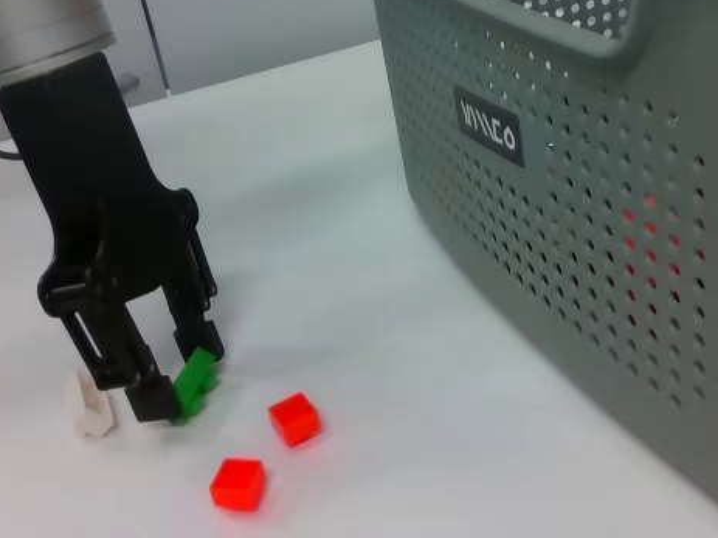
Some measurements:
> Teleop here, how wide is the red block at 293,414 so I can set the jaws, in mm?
About 17 mm across.
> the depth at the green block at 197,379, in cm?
The camera is 41.9 cm from the green block at 197,379.
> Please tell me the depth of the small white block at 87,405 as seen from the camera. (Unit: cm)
Depth: 42.9 cm.
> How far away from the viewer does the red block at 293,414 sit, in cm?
Roughly 38.3 cm.
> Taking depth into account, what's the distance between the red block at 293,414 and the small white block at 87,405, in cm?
Approximately 10.8 cm.
